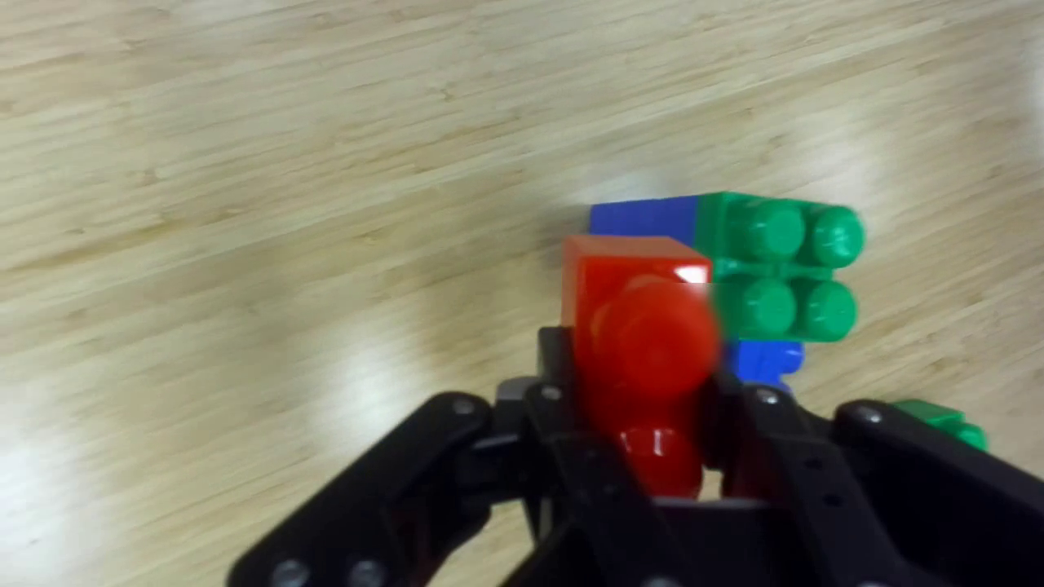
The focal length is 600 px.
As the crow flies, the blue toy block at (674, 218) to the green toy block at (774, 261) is 5 cm.
